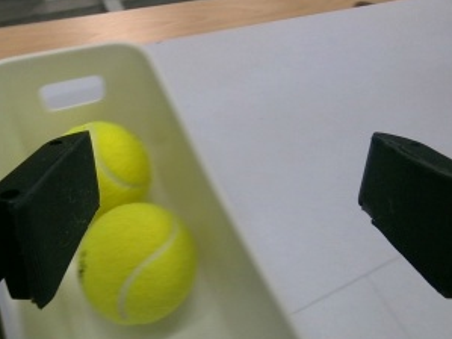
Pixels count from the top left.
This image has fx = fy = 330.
The tennis ball at [138, 261] width?
2.5 in

How far away from the viewer does the tennis ball at [138, 261] sit?
6.7 in

